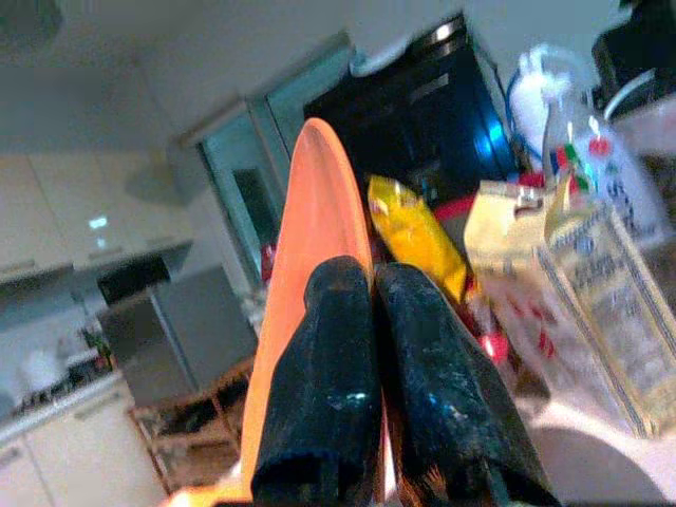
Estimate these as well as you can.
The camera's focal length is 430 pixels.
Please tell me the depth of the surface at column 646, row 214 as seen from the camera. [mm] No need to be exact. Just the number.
378

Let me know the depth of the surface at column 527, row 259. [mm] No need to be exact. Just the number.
331

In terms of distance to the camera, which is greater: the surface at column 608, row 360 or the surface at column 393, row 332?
surface at column 608, row 360

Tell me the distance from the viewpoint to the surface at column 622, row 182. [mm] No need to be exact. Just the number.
382

